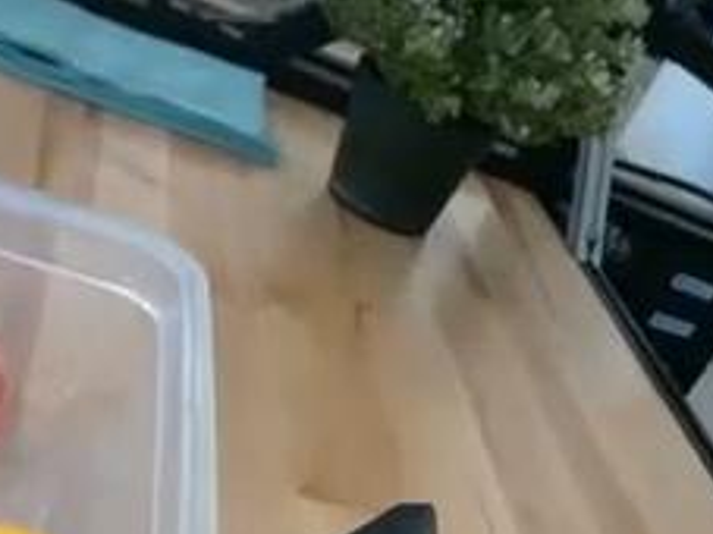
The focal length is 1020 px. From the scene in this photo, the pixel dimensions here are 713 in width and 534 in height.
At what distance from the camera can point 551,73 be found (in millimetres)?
522

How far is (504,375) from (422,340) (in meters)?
0.045

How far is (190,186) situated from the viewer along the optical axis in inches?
21.59

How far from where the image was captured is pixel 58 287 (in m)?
0.332

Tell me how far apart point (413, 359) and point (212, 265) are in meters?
0.100

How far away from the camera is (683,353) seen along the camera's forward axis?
2.873ft

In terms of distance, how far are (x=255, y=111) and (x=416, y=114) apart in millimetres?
127

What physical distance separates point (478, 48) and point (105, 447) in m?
0.294

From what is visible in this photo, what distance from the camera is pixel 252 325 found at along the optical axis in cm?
45.6

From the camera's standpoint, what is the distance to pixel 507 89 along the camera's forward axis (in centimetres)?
52.4

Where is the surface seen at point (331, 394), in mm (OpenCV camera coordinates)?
(-9, 53, 432)

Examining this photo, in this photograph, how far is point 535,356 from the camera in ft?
1.789

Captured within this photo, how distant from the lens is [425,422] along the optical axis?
441 millimetres

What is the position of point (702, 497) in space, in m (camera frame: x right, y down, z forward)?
(0.170, 0.114, 0.477)

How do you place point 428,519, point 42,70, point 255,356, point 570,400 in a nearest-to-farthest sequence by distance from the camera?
point 428,519 → point 255,356 → point 570,400 → point 42,70

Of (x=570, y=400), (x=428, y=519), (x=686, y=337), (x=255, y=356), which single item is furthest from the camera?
(x=686, y=337)

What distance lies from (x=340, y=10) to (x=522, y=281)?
7.59 inches

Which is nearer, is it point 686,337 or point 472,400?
point 472,400

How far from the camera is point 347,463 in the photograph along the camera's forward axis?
1.287 ft

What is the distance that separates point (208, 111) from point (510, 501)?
30.9 centimetres

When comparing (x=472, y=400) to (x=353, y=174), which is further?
(x=353, y=174)

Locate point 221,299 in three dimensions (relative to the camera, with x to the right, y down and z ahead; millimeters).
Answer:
(-55, 15, 465)

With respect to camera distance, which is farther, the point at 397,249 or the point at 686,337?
the point at 686,337
